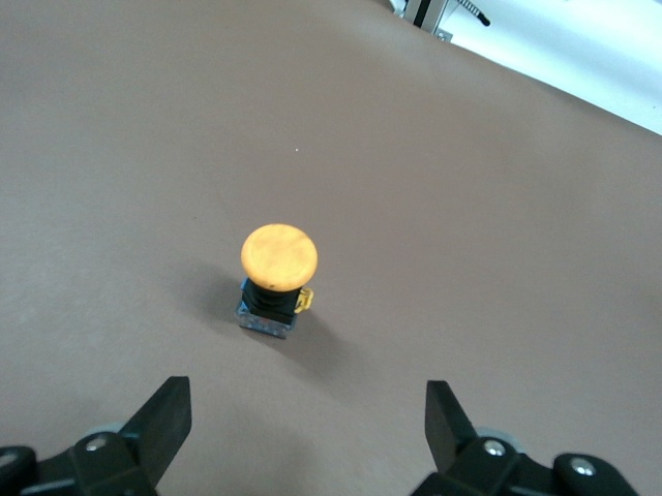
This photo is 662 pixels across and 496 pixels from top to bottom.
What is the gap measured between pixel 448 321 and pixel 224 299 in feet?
0.501

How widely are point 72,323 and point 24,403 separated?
4.5cm

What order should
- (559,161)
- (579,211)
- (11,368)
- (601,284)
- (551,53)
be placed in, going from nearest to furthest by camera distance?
(11,368) → (601,284) → (579,211) → (559,161) → (551,53)

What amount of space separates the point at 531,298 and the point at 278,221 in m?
0.200

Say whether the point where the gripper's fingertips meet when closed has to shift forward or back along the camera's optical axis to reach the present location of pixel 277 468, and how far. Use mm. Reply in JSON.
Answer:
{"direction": "forward", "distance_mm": 47}

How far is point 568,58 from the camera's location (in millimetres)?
547

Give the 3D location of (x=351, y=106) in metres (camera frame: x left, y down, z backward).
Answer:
(-0.016, -0.141, -0.386)

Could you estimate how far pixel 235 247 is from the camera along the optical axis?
27.9 cm

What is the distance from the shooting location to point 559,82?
50.9cm

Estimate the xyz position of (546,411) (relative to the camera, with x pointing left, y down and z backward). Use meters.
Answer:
(-0.138, 0.103, -0.258)

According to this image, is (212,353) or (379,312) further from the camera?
(379,312)

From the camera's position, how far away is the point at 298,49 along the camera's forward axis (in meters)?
0.422

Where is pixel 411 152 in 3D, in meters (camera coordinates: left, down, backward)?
(-0.070, -0.092, -0.367)

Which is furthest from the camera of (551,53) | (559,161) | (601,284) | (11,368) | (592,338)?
(551,53)

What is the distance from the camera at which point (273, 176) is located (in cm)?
32.0

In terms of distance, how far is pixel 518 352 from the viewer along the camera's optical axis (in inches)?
10.90

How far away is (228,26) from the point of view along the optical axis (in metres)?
0.419

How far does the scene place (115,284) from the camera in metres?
0.248

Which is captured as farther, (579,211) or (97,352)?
(579,211)

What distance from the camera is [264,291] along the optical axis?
0.205 m

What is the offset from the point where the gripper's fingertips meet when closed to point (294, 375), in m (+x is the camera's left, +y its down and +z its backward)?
(0.014, 0.011, -0.075)

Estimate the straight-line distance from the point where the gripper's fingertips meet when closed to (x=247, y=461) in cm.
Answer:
7.5

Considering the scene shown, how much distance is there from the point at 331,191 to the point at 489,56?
352 mm

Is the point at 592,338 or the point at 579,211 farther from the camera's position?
the point at 579,211

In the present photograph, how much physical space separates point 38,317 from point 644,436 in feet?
1.261

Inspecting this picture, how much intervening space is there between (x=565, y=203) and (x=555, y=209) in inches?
0.62

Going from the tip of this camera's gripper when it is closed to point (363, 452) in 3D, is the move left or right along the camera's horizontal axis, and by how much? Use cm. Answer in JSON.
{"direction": "right", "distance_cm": 2.7}
